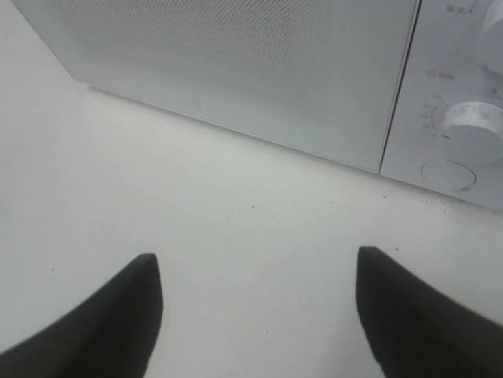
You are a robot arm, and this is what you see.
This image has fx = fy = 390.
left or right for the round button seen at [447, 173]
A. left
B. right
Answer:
B.
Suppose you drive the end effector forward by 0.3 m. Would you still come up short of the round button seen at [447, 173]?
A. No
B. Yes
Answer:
A.
